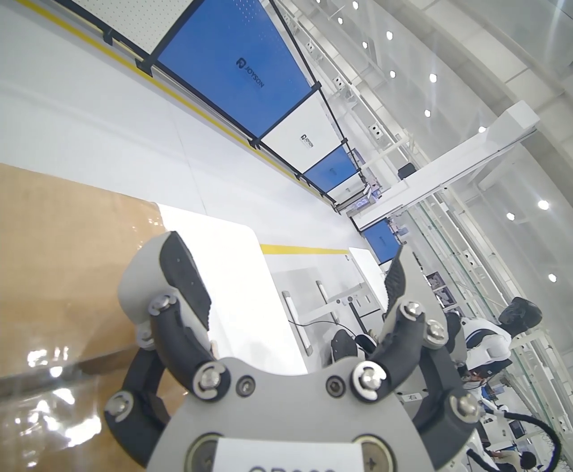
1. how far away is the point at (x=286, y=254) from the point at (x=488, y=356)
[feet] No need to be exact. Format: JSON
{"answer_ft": 6}
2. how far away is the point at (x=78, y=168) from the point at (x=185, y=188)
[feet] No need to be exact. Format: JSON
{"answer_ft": 2}
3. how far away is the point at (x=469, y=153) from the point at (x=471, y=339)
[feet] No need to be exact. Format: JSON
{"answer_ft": 20}
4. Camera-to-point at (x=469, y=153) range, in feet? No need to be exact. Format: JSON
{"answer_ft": 18}
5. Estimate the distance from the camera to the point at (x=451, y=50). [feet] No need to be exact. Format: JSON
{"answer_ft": 18}
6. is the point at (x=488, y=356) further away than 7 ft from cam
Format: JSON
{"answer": false}
